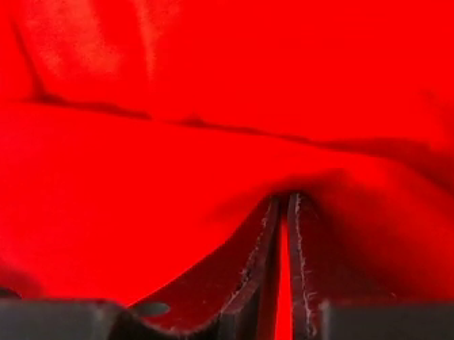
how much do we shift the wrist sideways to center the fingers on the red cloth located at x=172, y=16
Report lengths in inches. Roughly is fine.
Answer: Probably 1 in left.
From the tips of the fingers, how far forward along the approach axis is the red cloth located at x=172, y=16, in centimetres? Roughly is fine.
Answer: Looks like 4 cm.
